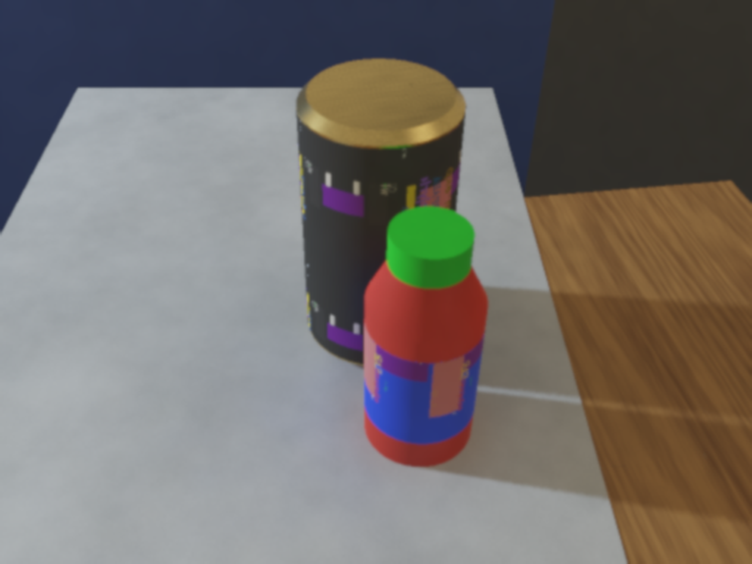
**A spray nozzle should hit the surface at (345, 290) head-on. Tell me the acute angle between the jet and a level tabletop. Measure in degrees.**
0

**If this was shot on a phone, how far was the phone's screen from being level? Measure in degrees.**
49

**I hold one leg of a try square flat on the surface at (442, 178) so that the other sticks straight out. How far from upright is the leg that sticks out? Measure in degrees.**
90

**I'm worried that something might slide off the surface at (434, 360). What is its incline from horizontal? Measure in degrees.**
89

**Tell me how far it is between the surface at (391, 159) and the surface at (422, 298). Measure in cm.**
5

